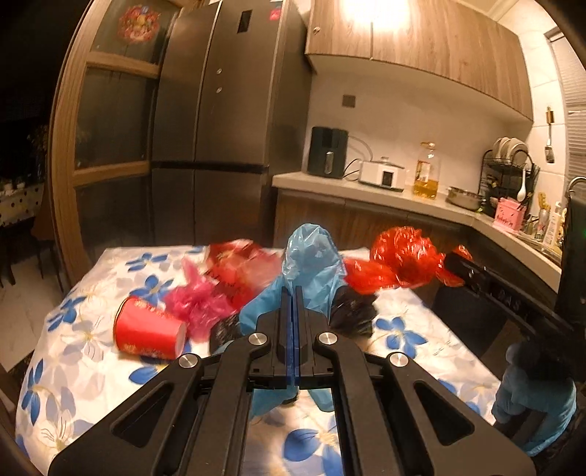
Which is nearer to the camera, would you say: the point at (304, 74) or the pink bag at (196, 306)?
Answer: Should be the pink bag at (196, 306).
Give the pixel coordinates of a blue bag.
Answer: (311, 264)
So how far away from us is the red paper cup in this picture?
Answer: It's roughly 8.0 inches from the lens.
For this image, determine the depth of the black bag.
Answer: 11.1 inches from the camera.
